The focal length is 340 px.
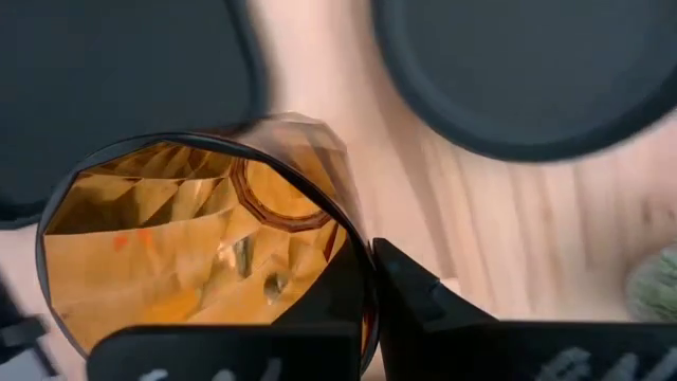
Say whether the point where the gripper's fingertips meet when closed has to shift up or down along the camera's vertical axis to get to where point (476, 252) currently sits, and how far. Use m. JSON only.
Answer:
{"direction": "down", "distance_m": 0.038}

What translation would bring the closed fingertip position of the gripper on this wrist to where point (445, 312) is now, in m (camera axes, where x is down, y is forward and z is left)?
(0.003, -0.048, -0.009)

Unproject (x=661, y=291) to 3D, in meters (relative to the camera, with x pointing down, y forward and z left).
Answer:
(0.087, 0.298, -0.287)

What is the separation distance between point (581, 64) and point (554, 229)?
14.2 cm

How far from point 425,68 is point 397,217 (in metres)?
0.135

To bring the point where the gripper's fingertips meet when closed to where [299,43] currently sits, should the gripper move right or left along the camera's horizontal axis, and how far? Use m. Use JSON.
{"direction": "left", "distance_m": 0.043}

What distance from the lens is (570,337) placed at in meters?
0.035

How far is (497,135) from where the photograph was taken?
0.285m

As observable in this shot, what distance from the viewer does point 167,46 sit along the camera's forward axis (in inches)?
11.89

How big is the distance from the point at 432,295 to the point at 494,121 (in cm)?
25.8

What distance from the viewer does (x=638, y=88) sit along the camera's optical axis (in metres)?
0.269

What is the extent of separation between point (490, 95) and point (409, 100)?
67 mm

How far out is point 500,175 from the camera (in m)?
0.304

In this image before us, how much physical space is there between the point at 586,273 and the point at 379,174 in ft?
0.702

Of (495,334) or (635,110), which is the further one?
(635,110)

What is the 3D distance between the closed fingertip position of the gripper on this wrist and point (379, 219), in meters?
0.220

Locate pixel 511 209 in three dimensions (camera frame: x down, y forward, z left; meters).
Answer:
(0.015, 0.310, -0.159)

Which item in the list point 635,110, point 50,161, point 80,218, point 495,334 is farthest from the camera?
point 50,161

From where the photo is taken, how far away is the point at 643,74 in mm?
267

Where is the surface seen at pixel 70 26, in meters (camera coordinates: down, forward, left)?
(-0.148, 0.303, 0.238)

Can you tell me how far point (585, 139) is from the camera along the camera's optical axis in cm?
27.8

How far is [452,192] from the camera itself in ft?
1.026

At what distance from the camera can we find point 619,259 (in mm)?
307

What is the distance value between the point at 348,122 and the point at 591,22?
0.679 ft

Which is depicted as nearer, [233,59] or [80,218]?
[80,218]

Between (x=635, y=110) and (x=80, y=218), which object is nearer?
(x=80, y=218)

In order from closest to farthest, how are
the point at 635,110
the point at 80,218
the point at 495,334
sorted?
the point at 495,334, the point at 80,218, the point at 635,110
